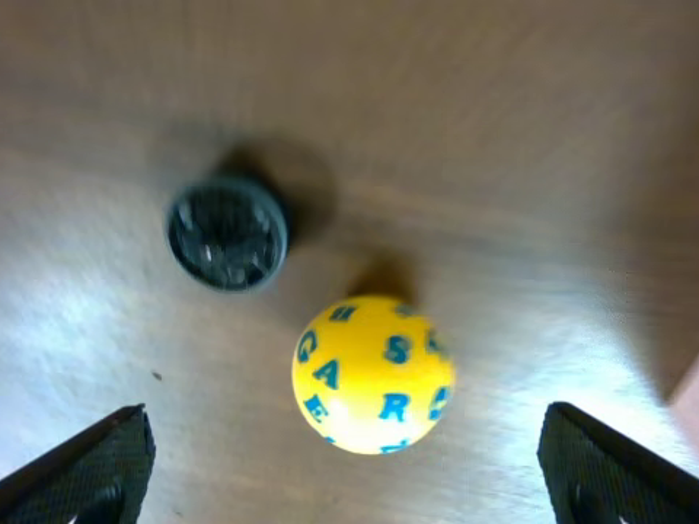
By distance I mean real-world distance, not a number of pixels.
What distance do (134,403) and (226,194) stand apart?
0.156m

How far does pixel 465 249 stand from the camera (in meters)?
0.211

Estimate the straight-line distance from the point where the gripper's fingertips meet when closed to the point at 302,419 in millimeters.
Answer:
178

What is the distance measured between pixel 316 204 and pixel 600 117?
4.70 inches

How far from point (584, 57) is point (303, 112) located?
0.109m

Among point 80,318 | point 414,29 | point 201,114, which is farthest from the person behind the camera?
point 80,318

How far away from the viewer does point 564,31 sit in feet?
0.564

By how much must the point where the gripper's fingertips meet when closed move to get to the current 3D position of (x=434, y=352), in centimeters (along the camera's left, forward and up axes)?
(-3.4, 8.9, -0.2)

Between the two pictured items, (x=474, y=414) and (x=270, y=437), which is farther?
(x=270, y=437)

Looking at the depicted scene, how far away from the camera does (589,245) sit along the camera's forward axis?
204 millimetres

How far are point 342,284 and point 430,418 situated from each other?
0.242ft

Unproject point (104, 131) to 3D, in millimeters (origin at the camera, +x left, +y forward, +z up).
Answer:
(107, 205, 57)

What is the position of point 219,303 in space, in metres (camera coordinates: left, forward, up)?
(0.065, 0.236, -0.021)

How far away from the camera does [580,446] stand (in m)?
0.080

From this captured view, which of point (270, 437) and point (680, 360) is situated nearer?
point (680, 360)

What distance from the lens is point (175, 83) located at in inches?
7.64

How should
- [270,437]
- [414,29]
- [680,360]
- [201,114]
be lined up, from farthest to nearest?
[270,437], [680,360], [201,114], [414,29]

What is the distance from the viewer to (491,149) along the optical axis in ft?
0.630

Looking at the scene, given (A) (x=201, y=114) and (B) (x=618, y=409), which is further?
(B) (x=618, y=409)

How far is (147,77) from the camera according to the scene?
0.637ft

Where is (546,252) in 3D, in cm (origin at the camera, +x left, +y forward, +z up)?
(-8.7, 20.8, 0.4)

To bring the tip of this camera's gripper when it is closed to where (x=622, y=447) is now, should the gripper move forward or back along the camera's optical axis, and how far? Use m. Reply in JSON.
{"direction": "back", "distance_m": 0.024}

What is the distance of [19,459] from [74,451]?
0.994ft

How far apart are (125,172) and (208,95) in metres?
0.054

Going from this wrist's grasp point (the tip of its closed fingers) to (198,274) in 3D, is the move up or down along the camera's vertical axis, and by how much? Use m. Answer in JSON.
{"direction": "up", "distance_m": 0.029}

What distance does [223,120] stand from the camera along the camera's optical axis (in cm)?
19.8

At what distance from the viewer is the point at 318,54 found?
0.184 meters
